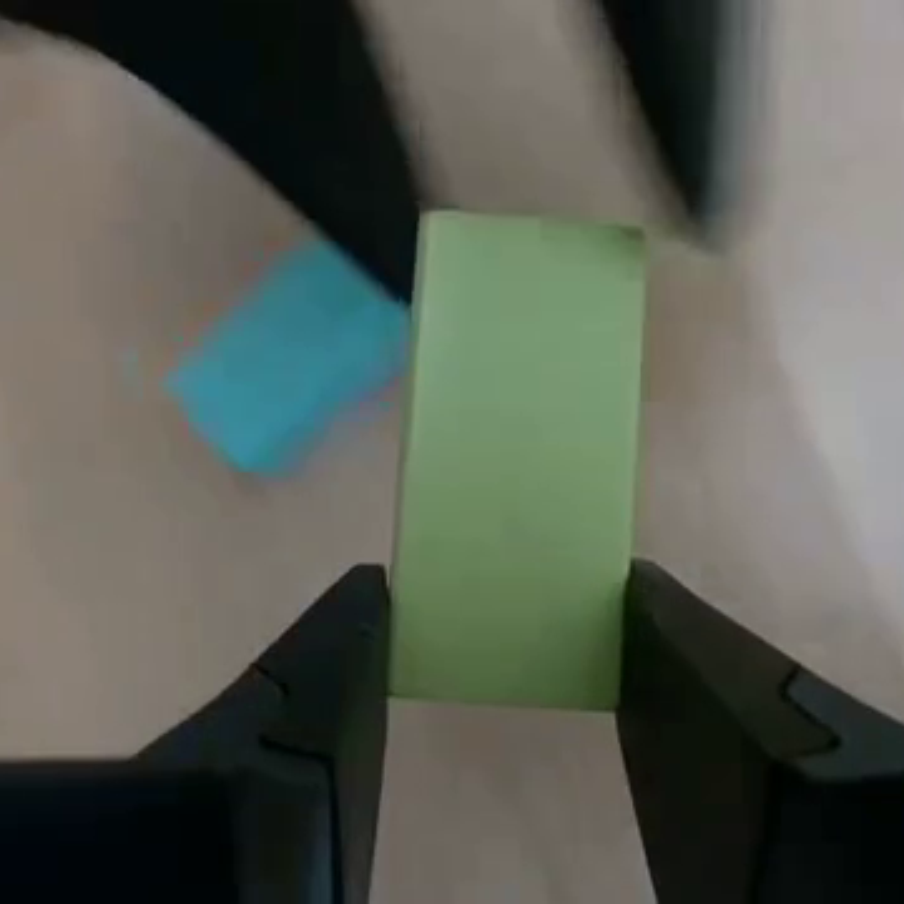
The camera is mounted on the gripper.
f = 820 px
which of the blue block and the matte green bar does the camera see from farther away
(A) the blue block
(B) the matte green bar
A
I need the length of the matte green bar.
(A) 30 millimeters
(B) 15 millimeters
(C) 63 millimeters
C
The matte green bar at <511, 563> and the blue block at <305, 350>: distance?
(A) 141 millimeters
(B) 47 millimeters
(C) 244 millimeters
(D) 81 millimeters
D
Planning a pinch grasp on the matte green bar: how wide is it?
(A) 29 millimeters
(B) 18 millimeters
A
